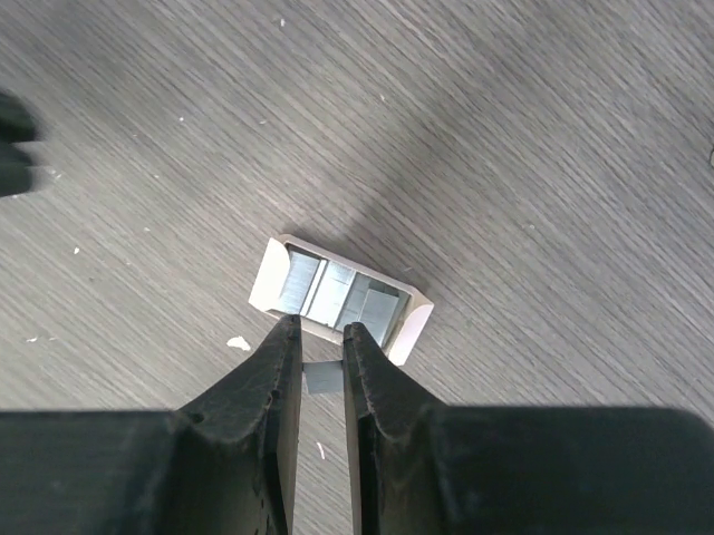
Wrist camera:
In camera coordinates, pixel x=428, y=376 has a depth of 8.2 inches.
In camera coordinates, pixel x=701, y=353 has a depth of 7.7 inches.
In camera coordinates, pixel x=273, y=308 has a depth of 7.5 inches.
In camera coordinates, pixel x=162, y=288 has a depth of 8.2 inches.
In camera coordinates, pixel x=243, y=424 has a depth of 2.7 inches.
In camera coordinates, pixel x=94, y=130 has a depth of 7.5 inches.
